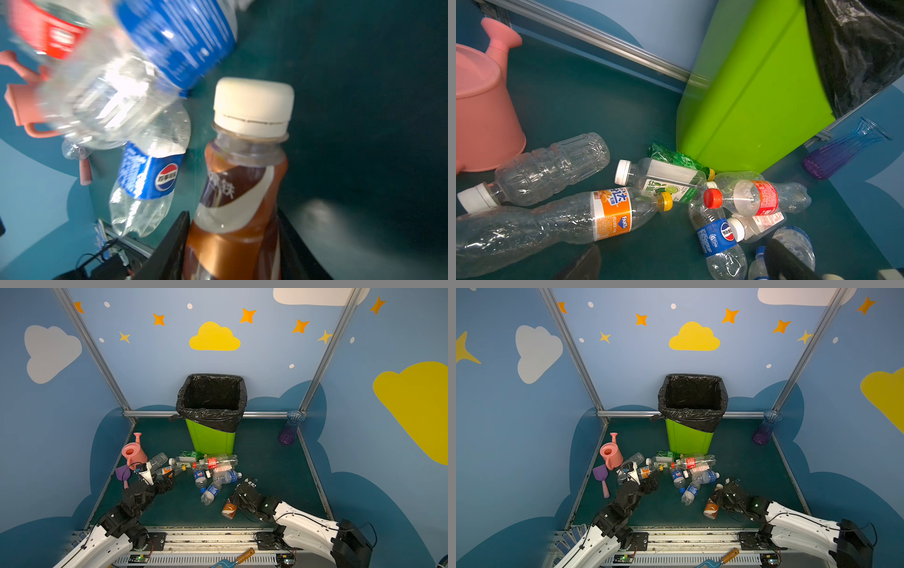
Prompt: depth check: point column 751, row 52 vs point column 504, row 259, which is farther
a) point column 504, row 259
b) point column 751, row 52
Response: b

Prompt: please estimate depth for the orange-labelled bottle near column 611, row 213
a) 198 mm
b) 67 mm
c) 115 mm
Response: a

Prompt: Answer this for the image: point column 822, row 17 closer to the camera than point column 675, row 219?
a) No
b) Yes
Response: b

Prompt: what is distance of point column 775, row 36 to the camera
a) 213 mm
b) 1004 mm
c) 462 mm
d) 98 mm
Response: a

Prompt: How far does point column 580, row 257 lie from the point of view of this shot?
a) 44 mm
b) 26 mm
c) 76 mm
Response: c

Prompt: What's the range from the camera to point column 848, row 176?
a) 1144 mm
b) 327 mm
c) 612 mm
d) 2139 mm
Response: c

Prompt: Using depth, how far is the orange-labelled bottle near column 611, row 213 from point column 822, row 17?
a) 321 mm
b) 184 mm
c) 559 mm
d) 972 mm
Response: a

